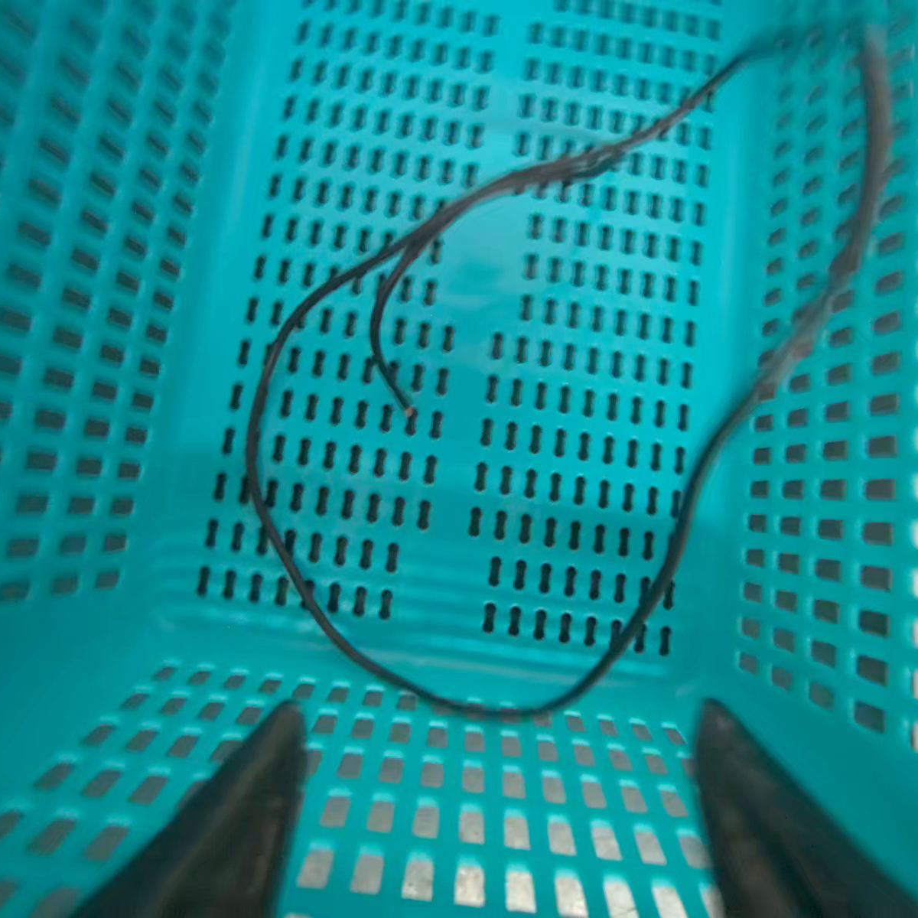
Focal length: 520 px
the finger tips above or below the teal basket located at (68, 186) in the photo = below
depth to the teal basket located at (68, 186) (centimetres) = 13.6
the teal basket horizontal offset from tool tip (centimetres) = 11.1 to the left
